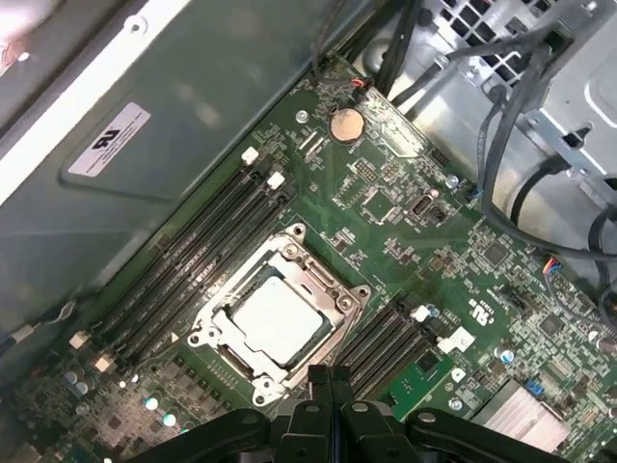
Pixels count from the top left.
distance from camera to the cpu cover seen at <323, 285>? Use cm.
23.2 cm
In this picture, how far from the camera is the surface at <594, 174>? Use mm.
161 mm
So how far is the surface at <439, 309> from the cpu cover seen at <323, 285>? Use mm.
75 mm
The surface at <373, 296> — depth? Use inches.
9.4 in
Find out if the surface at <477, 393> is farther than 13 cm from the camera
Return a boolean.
True
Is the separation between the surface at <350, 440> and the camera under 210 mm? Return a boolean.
True
